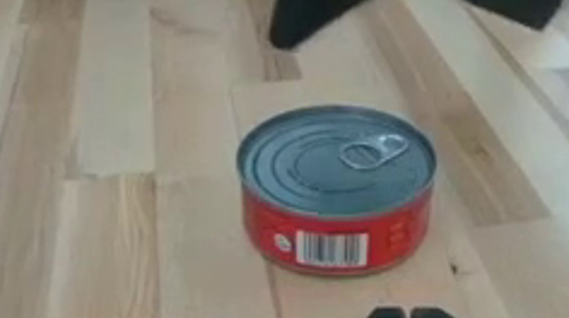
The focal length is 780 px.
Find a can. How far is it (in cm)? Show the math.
Pixel: (333, 162)
Edge pixels: (244, 190), (432, 190)
Span in pixels = 432 − 244 = 188 px
Actual span ≈ 7.6 cm
Depth = focal length × actual span ÷ span in pixels = 780 × 7.6 ÷ 188 = 31.5 cm
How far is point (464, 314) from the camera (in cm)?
30.8
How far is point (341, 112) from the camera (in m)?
0.367
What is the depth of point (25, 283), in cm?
31.9
